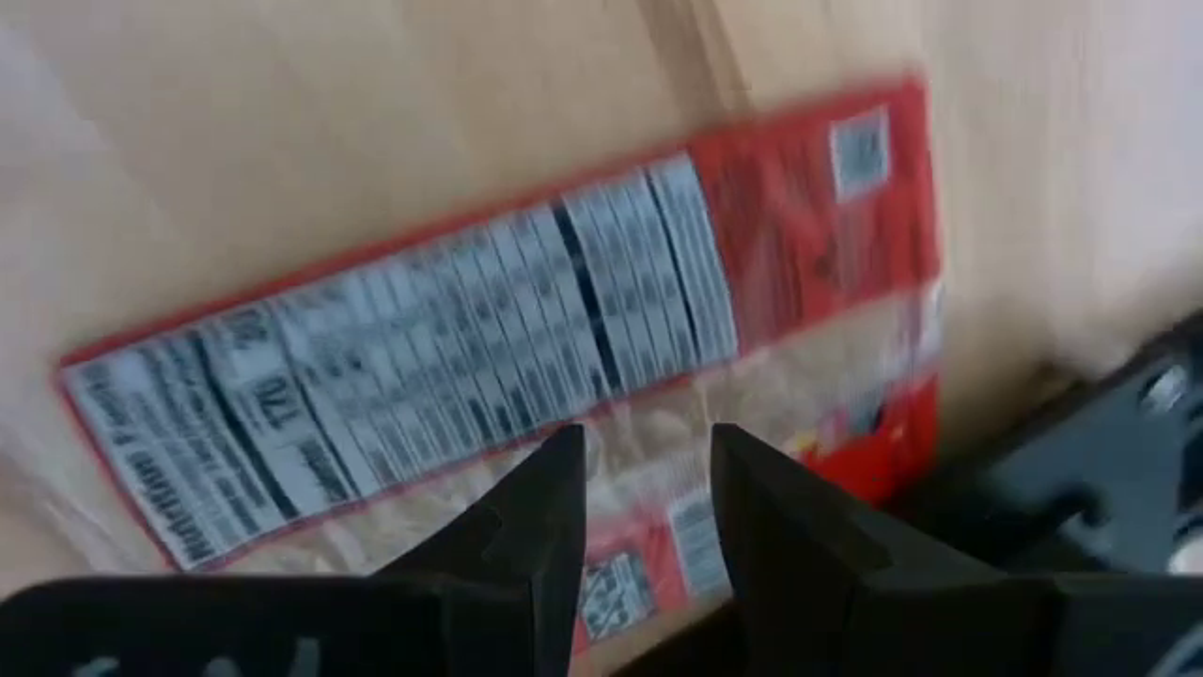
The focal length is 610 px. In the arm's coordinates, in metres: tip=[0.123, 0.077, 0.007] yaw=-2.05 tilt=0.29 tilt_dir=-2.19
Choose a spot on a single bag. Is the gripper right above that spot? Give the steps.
Single bag: at (527, 358)
Spot straight below the gripper: (620, 392)
Offset right in the image ≈ -0.020 m
Offset up in the image ≈ 0.010 m
Image right, in the arm's axes = (cos(yaw), sin(yaw)) = (cos(-2.05), sin(-2.05)) = (-0.461, -0.887)
Image up, in the arm's axes = (-sin(yaw), cos(yaw)) = (0.887, -0.461)
Move = offset right · image right + offset up · image up = -0.020 · (-0.461, -0.887) + 0.010 · (0.887, -0.461) = (0.018, 0.013) m
Target = tip + move = (0.123, 0.077) + (0.018, 0.013) = (0.141, 0.090) m
Distance to move = √(0.018² + 0.013²) = 0.022 m
Lined up (within 0.02 m)? 0.022 ≥ 0.02, so no
